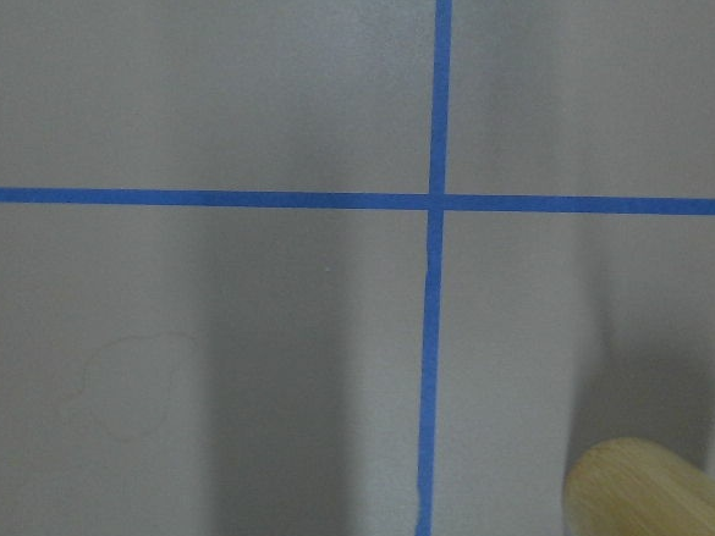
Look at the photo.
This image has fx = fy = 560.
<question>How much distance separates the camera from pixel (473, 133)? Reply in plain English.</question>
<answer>Roughly 13.8 inches from the viewpoint.</answer>
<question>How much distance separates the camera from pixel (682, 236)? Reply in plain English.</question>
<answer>Roughly 13.4 inches from the viewpoint.</answer>
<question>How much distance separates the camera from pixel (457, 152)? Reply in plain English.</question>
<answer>Roughly 13.8 inches from the viewpoint.</answer>
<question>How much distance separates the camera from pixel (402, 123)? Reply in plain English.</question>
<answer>Roughly 13.9 inches from the viewpoint.</answer>
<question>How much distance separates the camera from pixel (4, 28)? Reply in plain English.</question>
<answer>Roughly 14.7 inches from the viewpoint.</answer>
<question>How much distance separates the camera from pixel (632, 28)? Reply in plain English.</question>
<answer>Roughly 13.4 inches from the viewpoint.</answer>
